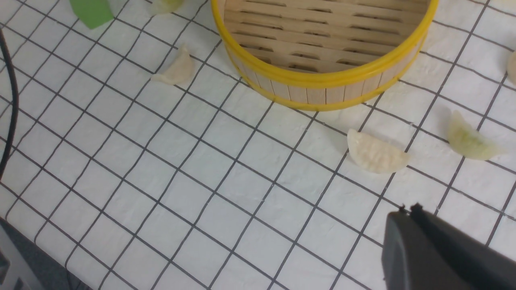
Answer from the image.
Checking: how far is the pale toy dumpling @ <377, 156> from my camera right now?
The pale toy dumpling @ <377, 156> sits about 0.347 m away.
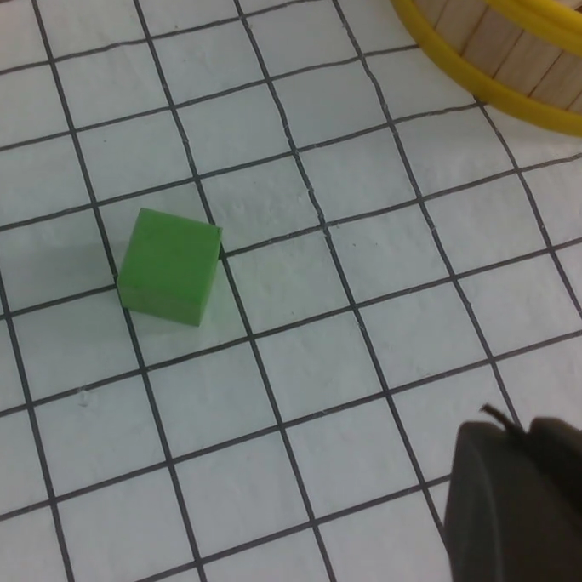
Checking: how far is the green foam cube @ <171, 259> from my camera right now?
The green foam cube @ <171, 259> sits about 0.304 m away.
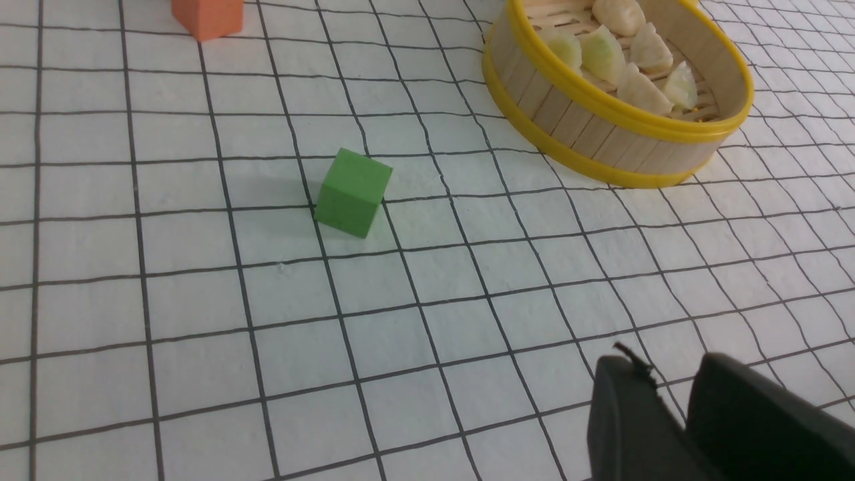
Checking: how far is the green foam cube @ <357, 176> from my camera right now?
The green foam cube @ <357, 176> sits about 0.369 m away.
